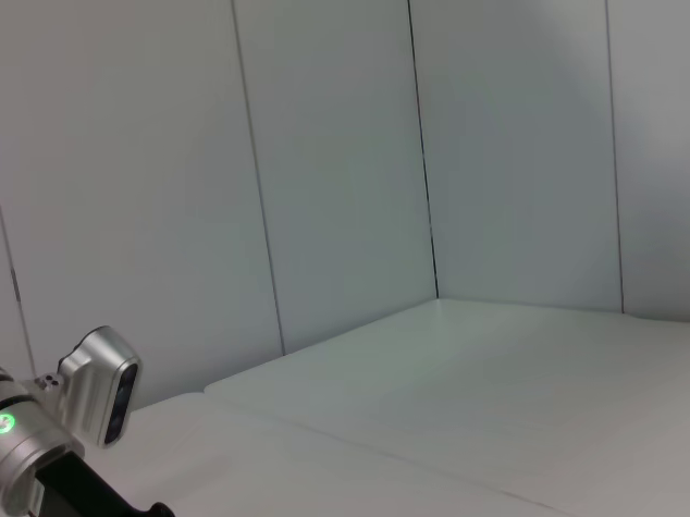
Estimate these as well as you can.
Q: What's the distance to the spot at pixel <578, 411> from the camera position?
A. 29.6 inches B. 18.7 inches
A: A. 29.6 inches
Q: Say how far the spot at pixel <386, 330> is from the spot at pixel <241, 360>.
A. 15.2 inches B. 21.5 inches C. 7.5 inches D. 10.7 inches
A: D. 10.7 inches
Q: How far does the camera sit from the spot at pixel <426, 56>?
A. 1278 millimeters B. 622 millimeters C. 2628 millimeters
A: A. 1278 millimeters
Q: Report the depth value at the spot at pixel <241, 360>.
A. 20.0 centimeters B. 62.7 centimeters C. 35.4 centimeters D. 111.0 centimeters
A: D. 111.0 centimeters
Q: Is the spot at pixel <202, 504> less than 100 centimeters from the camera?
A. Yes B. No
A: A. Yes
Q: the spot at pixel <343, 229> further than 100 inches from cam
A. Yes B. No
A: B. No
